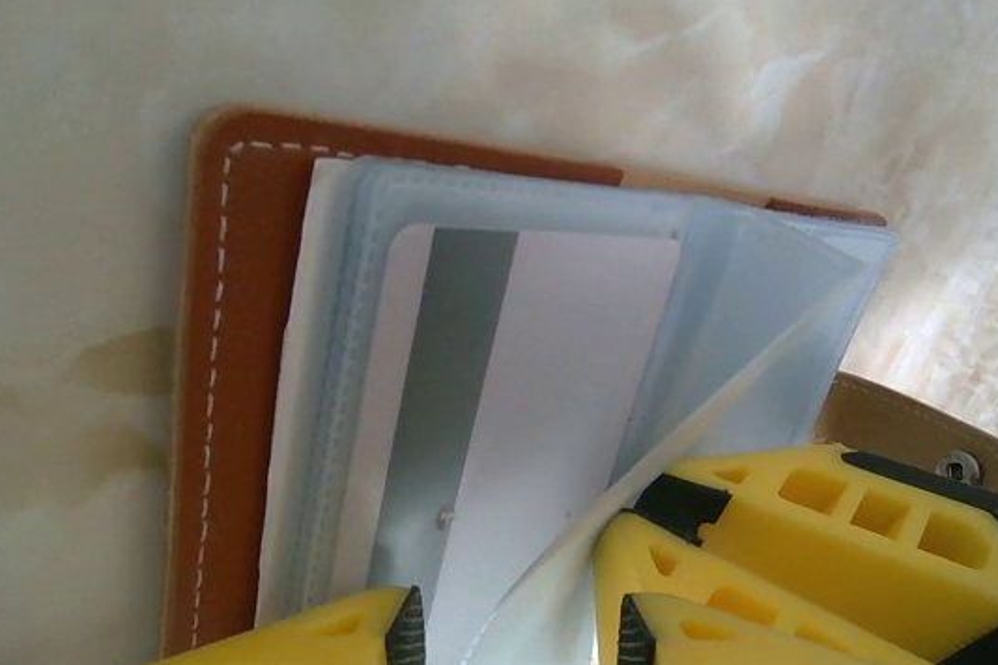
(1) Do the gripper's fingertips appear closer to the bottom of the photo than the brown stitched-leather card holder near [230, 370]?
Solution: yes
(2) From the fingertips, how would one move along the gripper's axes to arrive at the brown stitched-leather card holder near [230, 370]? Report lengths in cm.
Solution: left 3.0 centimeters, up 3.8 centimeters, back 0.3 centimeters
